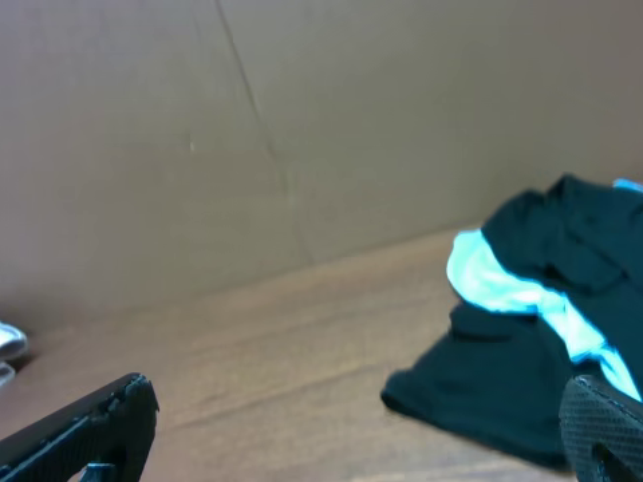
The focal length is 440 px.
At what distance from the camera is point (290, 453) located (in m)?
0.35

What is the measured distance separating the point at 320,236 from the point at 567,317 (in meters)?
0.37

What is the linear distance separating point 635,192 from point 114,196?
0.66 metres

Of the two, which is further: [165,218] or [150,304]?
[150,304]

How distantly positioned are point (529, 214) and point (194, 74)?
44.1 centimetres

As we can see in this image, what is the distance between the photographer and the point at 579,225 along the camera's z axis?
16.23 inches

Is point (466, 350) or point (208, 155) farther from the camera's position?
point (208, 155)

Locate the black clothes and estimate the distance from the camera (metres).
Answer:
[603, 308], 0.319 metres

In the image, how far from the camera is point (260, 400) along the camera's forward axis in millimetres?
416

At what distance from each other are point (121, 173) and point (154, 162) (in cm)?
5.2

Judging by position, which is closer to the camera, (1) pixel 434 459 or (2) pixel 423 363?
(1) pixel 434 459

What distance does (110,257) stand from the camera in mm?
681

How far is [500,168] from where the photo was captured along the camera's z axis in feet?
1.88

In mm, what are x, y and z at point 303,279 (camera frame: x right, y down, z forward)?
(-24, 55, 627)

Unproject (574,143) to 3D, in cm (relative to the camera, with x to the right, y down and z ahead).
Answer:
(33.8, -13.0, 55.2)

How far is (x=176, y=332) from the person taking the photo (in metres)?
0.61

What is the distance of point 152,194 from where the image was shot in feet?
2.06

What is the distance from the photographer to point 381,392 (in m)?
0.35
